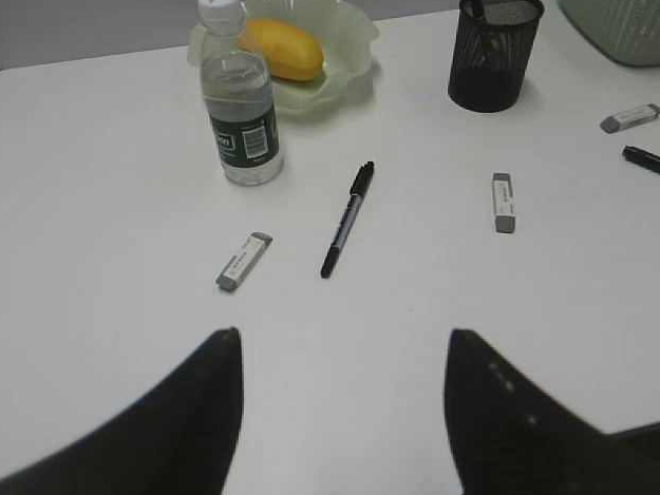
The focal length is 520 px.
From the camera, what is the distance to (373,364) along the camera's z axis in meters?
0.376

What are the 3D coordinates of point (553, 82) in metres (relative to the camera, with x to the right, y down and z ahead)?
(0.253, -0.186, 0.584)

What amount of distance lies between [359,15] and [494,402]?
0.589 metres

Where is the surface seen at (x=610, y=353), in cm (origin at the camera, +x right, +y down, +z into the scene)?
(19.9, 7.5, 37.4)

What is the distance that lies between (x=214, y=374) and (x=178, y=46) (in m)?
0.656

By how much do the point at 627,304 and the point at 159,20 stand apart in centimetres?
59.0

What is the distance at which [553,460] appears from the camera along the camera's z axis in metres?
0.071

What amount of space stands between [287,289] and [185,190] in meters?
0.158

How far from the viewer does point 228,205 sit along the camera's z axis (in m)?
0.482

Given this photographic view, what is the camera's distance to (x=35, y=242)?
463mm

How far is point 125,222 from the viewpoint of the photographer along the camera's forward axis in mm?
474

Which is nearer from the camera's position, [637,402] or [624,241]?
[637,402]

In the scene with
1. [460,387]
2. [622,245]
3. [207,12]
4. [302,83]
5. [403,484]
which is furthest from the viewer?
[302,83]

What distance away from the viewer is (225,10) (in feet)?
1.245

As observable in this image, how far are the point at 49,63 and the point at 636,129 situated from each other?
2.243ft

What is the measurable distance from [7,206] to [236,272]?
0.245 meters

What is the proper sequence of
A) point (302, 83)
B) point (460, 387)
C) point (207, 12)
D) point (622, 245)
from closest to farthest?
point (460, 387) < point (207, 12) < point (622, 245) < point (302, 83)

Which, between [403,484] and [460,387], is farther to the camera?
[403,484]

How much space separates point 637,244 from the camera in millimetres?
435

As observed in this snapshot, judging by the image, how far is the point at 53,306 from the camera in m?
0.419

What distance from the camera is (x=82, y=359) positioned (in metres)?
0.388

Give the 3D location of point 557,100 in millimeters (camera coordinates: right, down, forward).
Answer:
(247, -160, 563)

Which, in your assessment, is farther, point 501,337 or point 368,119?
point 368,119
